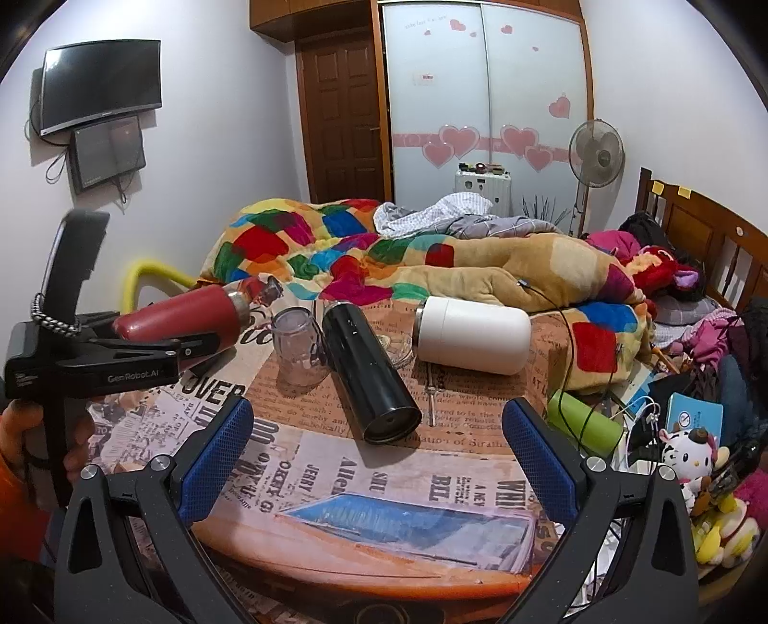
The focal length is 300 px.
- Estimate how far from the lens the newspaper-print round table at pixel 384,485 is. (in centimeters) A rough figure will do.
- Somewhere near 26 centimetres.
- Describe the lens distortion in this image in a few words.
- Wide-angle, fisheye-like curvature
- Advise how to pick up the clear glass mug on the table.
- Grip it gently but securely around its body or handle, since it could break if squeezed hard or dropped.
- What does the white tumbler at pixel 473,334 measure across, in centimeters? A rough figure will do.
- 8 centimetres, roughly.
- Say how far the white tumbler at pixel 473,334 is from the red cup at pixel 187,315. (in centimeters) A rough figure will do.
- Approximately 29 centimetres.
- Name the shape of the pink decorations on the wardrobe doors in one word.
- Hearts
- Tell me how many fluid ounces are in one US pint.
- One US pint contains 16 US fluid ounces.
